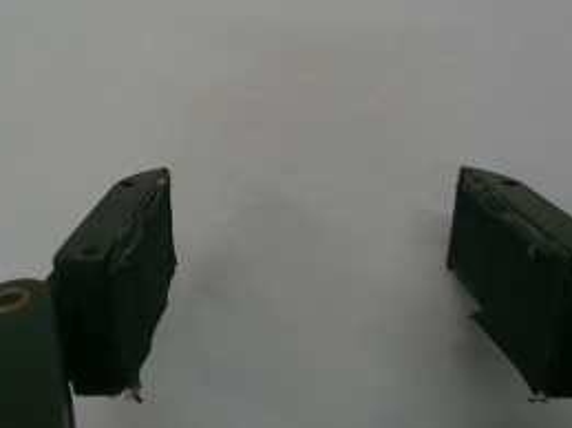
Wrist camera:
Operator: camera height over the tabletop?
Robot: 11.1 cm.
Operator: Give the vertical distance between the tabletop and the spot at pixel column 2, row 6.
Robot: 0.0 cm.
